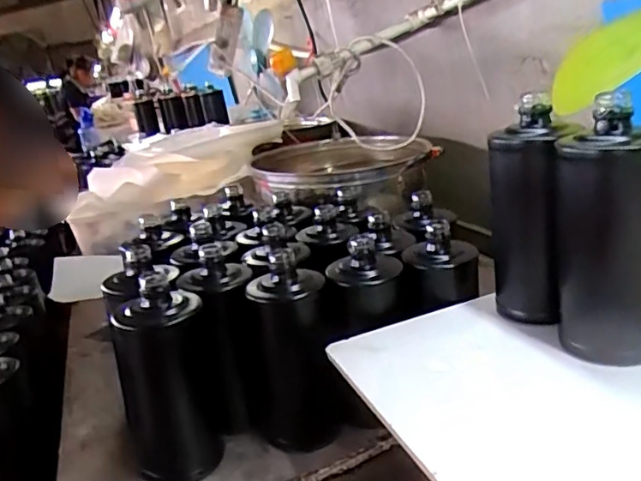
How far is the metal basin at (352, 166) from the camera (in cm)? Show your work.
Edges: (251, 173), (432, 149)
True span ≈ 32.5 cm
Span in the image = sqrt((432 - 251)^2 + (173 - 149)^2) = 183 px
Focal length ≈ 560 px
Distance from the camera = focal length * true span / span in the image = 560 * 32.5 / 183 = 99.5 cm
